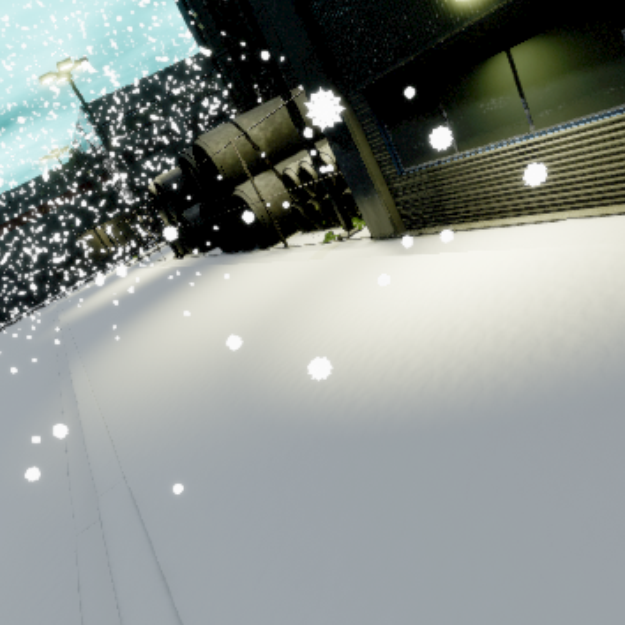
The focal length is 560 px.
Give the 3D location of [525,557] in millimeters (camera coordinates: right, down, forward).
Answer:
(1056, 1219, 2623)

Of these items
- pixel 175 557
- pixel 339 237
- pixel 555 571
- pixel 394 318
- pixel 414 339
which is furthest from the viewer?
pixel 339 237

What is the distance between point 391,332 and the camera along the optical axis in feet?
20.3

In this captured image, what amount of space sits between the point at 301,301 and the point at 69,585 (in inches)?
215

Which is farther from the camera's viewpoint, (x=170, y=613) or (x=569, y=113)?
(x=569, y=113)

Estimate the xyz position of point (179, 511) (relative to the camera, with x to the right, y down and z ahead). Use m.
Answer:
(-1.15, 1.75, 4.80)

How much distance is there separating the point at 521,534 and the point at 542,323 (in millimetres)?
2345

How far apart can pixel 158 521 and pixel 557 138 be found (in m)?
6.19

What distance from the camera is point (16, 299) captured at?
206 ft

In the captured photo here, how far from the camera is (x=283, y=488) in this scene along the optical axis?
432cm

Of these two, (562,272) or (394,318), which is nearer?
(562,272)

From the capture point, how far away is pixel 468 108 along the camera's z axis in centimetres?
812

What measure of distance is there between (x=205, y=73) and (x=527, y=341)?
7133 centimetres

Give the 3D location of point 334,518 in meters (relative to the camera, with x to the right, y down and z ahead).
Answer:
(0.15, 1.39, 3.64)

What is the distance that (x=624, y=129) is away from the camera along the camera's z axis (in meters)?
6.18

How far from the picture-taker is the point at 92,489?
680 centimetres

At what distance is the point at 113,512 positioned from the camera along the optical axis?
5.35m

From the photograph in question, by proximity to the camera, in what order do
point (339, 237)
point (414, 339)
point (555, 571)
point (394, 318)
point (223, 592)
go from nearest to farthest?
point (555, 571), point (223, 592), point (414, 339), point (394, 318), point (339, 237)

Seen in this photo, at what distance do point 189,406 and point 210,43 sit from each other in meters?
26.1

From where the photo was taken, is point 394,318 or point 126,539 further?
point 394,318

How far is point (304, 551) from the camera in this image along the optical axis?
348 cm

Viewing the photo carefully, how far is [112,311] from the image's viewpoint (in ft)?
71.1

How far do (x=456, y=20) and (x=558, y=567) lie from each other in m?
6.87
